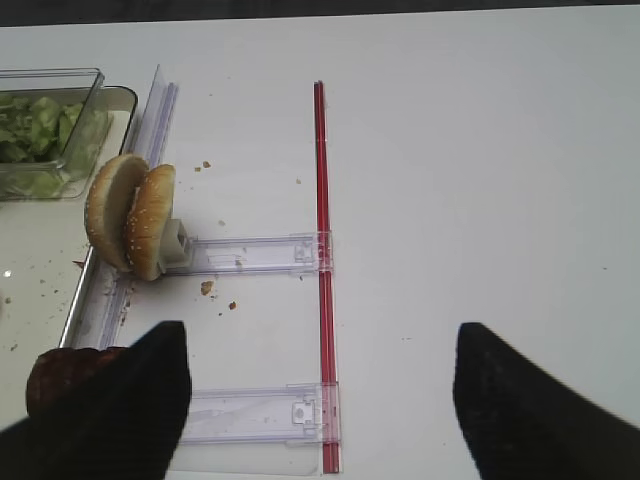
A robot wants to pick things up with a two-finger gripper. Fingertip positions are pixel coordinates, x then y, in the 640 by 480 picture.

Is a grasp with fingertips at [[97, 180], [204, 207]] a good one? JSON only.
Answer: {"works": true}

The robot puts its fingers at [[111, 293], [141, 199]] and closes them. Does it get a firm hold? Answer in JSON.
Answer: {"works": false, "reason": "finger_hits_object"}

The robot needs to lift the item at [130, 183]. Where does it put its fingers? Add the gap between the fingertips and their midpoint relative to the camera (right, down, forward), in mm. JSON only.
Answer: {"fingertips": [[78, 229], [191, 202]], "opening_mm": 79, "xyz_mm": [-135, -7, 354]}

